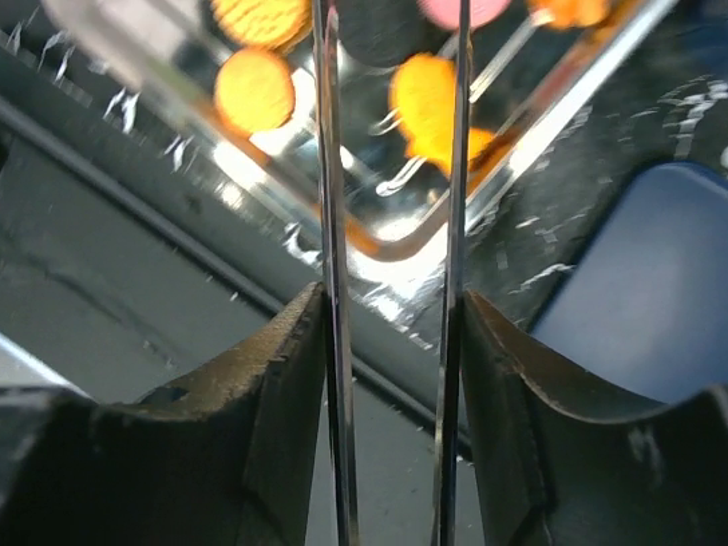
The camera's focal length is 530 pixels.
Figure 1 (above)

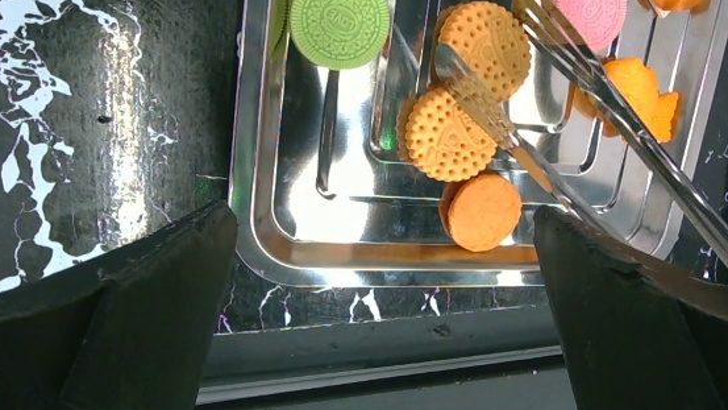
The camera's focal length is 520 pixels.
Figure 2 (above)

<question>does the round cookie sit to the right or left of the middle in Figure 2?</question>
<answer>right</answer>
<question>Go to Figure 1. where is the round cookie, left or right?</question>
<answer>left</answer>
